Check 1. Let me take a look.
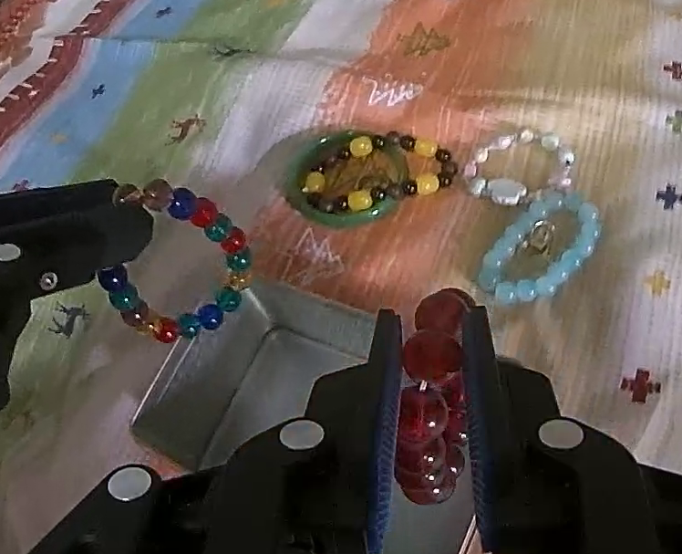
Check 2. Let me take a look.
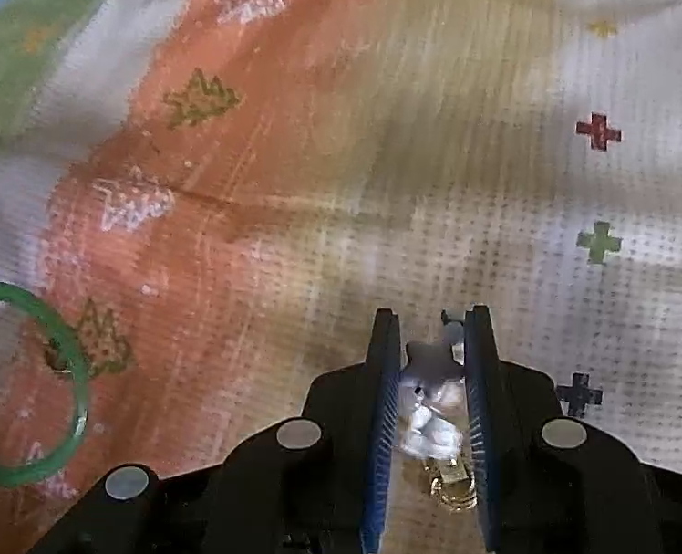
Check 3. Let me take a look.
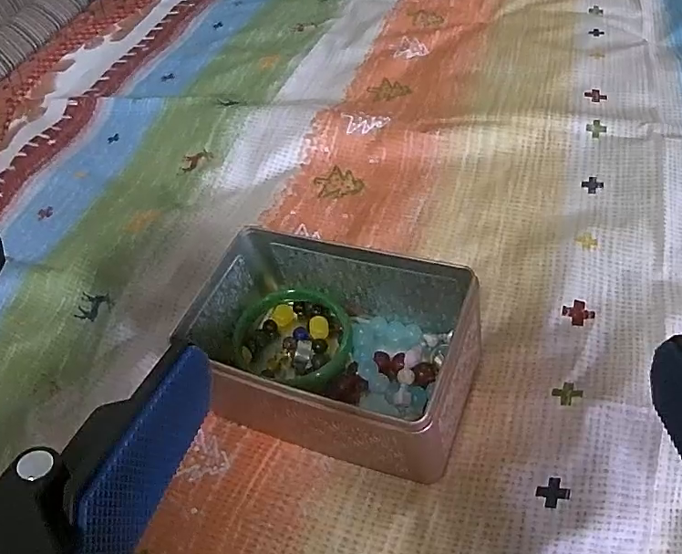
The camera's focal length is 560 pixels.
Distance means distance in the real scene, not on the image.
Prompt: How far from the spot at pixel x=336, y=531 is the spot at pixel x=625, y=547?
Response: Approximately 0.140 m

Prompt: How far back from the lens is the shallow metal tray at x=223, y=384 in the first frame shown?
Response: Approximately 0.278 m

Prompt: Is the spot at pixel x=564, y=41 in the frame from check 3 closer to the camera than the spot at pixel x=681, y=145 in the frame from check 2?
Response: No

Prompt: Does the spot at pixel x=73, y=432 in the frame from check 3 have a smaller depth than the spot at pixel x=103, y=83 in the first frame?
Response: Yes

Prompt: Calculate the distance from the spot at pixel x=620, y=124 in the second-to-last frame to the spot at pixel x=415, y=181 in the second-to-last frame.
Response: Approximately 0.093 m

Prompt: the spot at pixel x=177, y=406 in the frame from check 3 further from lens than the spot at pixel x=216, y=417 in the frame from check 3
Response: No

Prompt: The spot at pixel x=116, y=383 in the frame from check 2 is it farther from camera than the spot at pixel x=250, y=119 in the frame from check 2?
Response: No

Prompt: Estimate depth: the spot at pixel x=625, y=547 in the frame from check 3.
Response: Approximately 0.222 m

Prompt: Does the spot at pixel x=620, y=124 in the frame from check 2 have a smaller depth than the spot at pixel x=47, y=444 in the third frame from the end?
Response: Yes

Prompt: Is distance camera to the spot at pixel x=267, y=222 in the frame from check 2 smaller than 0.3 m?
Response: Yes

